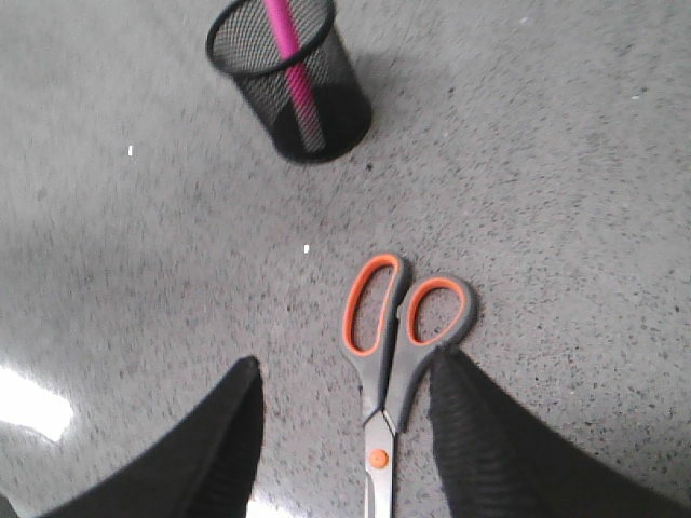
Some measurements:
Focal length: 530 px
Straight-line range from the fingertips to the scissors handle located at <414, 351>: 7.3 in.
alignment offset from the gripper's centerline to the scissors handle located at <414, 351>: Right 1.5 in, down 3.4 in.
